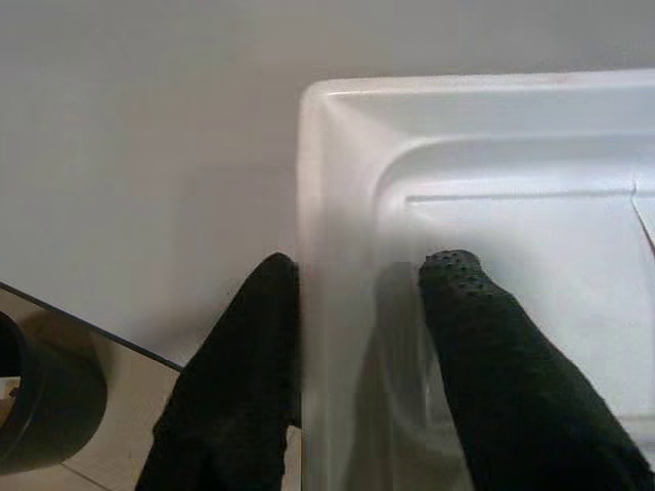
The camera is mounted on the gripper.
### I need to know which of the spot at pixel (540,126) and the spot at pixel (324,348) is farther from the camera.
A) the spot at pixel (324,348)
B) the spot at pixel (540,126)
B

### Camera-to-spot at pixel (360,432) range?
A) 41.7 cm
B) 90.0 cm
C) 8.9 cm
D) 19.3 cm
C

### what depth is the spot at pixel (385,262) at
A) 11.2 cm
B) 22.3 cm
A

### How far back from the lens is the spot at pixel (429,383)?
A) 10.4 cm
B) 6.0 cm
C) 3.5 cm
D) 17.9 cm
A

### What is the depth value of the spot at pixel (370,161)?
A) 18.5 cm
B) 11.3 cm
B

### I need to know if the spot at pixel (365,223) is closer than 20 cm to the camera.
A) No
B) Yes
B

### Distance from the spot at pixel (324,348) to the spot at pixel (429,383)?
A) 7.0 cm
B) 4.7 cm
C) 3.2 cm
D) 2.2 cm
C

